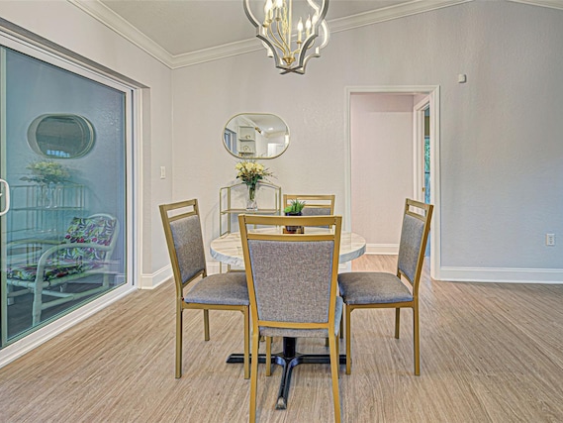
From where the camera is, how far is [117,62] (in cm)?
337

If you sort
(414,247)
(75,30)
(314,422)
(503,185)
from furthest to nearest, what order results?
1. (503,185)
2. (75,30)
3. (414,247)
4. (314,422)

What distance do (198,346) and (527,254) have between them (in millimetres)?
3411

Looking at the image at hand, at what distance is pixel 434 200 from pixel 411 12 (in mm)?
1935

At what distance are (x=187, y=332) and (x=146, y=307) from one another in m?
0.72

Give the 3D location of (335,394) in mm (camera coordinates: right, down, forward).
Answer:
(229, 767, 1710)

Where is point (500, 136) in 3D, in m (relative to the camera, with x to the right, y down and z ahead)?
(2.21, -0.76, 4.08)

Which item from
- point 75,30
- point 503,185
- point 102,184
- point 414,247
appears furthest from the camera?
point 503,185

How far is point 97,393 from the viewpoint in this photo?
2.06 metres

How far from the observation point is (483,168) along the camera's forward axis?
4.12 metres

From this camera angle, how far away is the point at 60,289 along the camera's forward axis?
9.76ft

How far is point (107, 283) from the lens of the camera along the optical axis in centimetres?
359

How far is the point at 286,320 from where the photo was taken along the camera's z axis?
174cm

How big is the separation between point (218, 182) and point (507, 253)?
10.3 ft

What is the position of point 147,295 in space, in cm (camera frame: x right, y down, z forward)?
(-121, 77, 378)

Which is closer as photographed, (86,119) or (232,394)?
(232,394)

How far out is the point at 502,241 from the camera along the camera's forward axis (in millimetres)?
4134

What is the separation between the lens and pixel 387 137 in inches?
221

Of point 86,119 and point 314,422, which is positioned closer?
point 314,422

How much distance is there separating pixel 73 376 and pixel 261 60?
3.43 meters

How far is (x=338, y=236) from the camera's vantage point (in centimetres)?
160

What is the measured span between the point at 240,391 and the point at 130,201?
2.46m

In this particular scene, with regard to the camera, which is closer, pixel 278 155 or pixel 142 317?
pixel 142 317
